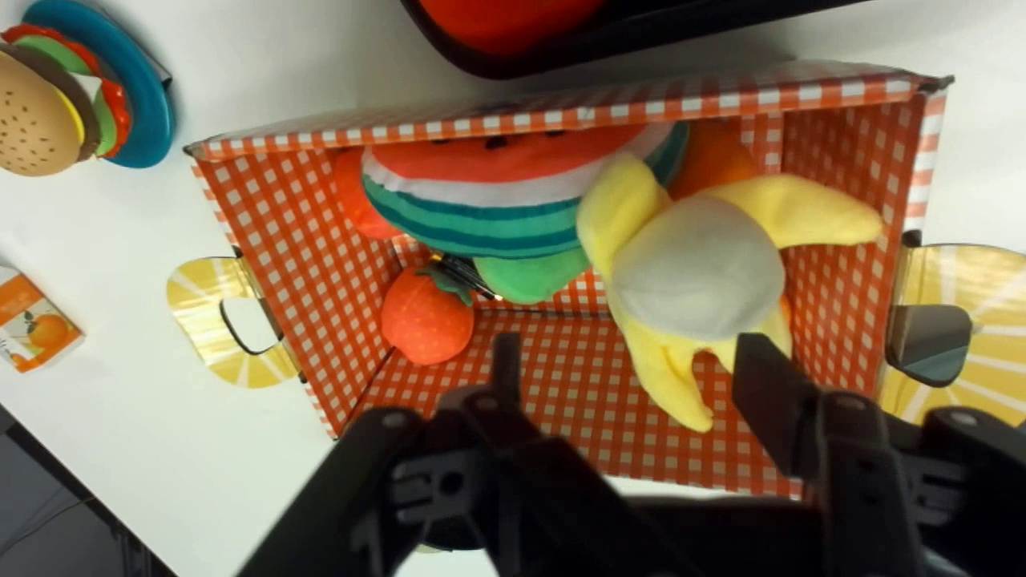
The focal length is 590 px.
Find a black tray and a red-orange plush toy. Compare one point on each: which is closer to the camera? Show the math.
Black tray: pixel (636, 25), depth ≈ 23.2 cm
Red-orange plush toy: pixel (429, 305), depth ≈ 32.9 cm
Depths: 23.2 < 32.9
Closer: black tray
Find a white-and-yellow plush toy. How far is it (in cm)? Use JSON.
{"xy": [682, 255], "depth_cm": 17.9}
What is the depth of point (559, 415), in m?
0.307
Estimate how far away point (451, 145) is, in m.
0.224
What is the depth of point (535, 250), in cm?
22.7
